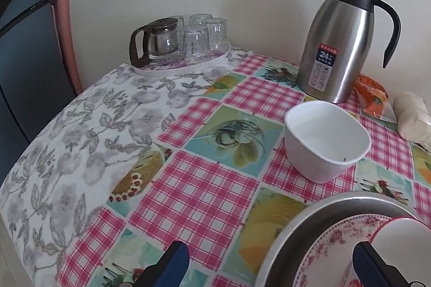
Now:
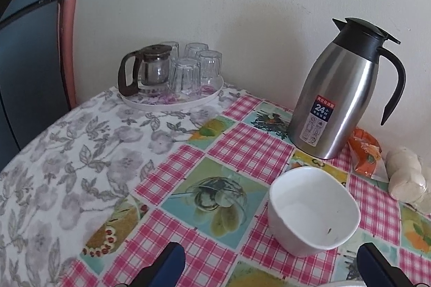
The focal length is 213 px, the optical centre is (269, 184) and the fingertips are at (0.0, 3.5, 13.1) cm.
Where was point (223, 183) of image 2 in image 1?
[241, 124]
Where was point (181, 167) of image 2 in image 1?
[200, 115]
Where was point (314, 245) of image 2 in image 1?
[330, 160]
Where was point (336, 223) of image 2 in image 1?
[350, 150]
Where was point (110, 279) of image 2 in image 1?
[136, 219]
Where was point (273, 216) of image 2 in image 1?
[291, 146]
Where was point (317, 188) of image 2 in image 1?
[329, 118]
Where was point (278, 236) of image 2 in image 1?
[296, 165]
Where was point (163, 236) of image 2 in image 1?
[188, 172]
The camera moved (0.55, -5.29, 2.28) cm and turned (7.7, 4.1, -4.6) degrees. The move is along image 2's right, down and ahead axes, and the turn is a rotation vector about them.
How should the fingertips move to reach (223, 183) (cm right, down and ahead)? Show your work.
Match in image 1: (241, 124)
Lens distortion: too large to triangulate
Depth by eye ≈ 30.9 cm
Right of the camera = (x - centre x) · depth / focal length = (223 - 269) · 30.9 / 213 = -6.7 cm
Down from the camera = (y - centre y) · depth / focal length = (183 - 184) · 30.9 / 213 = -0.1 cm
From the fingertips = (right, down, depth) - fingertips = (-6.7, -0.1, 30.9) - (0.0, 3.5, 13.1) = (-6.7, -3.6, 17.8) cm
Is that point where the fingertips would close? no
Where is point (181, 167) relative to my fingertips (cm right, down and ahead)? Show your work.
Match in image 1: (200, 115)
Lens distortion: too large to triangulate
Depth by eye ≈ 30.7 cm
Right of the camera ≈ -13.5 cm
Down from the camera ≈ -2.7 cm
From the fingertips = (right, down, depth) - fingertips = (-13.5, -2.7, 30.7) - (0.0, 3.5, 13.1) = (-13.5, -6.2, 17.6) cm
Is that point where the fingertips would close? no
